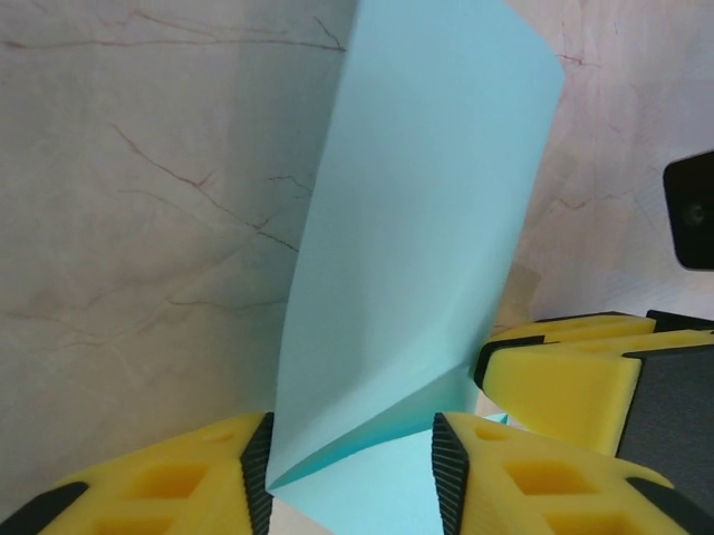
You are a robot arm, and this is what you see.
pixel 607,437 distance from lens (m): 0.110
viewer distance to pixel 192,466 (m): 0.070
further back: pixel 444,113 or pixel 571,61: pixel 571,61
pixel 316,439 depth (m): 0.109
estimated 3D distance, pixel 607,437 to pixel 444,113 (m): 0.092
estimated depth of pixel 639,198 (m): 0.204
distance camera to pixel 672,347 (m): 0.114
